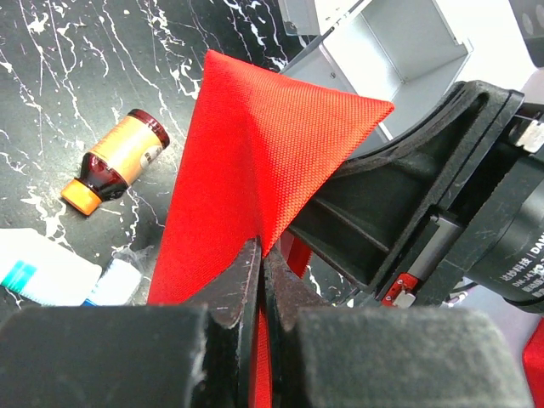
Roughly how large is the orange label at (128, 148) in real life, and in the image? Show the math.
Physical size ≈ 4.7 cm
Edge pixels: (110, 167), (148, 127)
Apparent size = √((148 − 110)² + (167 − 127)²) = 55 px
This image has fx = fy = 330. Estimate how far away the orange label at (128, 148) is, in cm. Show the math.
Depth = focal length × physical size / apparent size = 330 × 4.7 / 55 = 28.2 cm
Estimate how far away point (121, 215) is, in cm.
31.4
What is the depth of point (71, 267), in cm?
25.6
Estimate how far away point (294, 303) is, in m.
0.08
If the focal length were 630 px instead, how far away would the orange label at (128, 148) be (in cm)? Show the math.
Depth = focal length × physical size / apparent size = 630 × 4.7 / 55 = 53.8 cm
